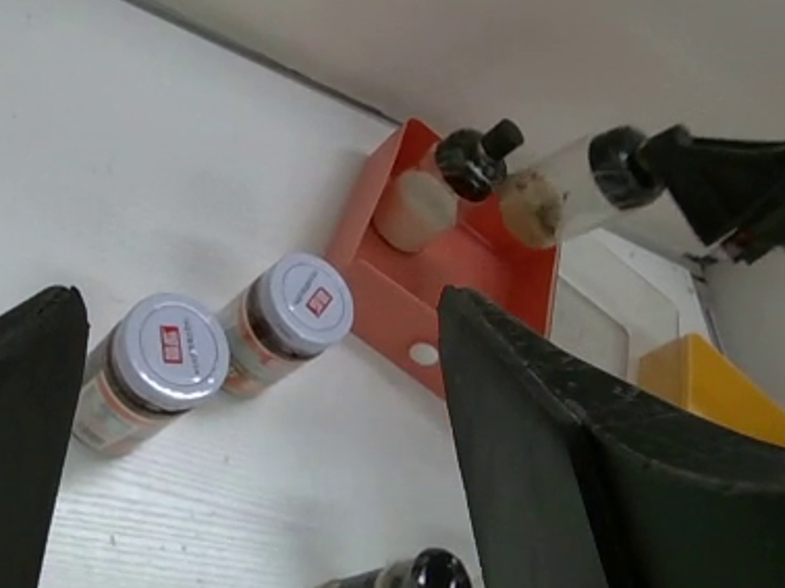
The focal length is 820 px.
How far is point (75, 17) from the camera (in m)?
0.63
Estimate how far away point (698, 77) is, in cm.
77.0
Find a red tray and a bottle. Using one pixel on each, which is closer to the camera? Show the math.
Red tray: at (376, 275), depth ≈ 57.4 cm
Bottle: at (464, 165), depth ≈ 63.2 cm
Compare the depths: 57.4 < 63.2
Closer: red tray
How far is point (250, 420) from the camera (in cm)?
53.4
